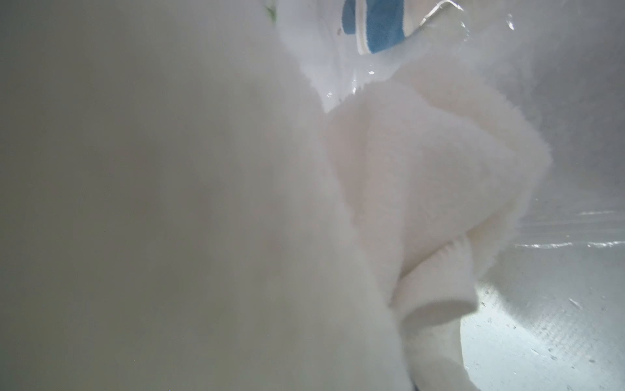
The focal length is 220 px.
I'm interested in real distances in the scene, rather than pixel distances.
Please estimate how far pixel (417,29) lies from pixel (375,322).
Answer: 243 millimeters
Guess how far pixel (417,29) is from the lens.
Answer: 203 millimeters
So which is further, pixel (396,31) or pixel (375,322)?
Answer: Pixel (396,31)
Checking: how far is pixel (387,30) from my camera right now?
Answer: 225 millimeters
